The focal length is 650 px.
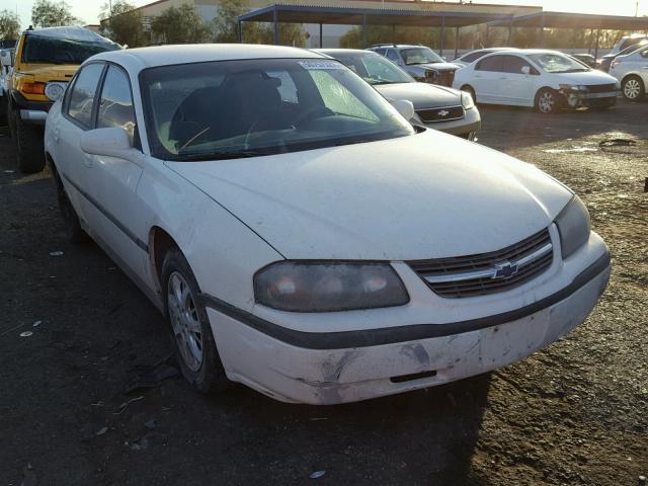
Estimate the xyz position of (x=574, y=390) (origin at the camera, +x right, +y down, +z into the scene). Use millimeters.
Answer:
(1153, 678, 3010)

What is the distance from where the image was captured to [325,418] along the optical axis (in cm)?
286

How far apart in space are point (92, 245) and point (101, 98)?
1.57 meters

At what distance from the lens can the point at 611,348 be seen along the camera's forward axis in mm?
3375

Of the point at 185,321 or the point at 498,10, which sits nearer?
the point at 185,321

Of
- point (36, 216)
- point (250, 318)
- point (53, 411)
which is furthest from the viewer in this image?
point (36, 216)

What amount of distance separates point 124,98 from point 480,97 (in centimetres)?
1435

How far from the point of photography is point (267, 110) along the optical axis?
3.67 m

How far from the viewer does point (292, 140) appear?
11.5 ft

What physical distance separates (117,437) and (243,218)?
109 centimetres

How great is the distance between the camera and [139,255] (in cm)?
347

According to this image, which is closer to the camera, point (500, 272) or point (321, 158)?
point (500, 272)

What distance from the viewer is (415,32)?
169ft

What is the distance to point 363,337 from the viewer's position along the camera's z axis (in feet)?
7.66

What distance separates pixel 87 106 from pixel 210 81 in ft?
4.45

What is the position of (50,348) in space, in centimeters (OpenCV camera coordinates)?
(-151, 58, 361)

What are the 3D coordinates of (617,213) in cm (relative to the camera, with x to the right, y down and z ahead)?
(264, -27, 589)

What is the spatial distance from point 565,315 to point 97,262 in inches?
143

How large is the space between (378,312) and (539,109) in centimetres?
1422

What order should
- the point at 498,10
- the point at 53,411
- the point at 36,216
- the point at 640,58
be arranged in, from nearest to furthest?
the point at 53,411
the point at 36,216
the point at 640,58
the point at 498,10

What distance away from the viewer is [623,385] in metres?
3.03

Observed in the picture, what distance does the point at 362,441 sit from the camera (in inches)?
106
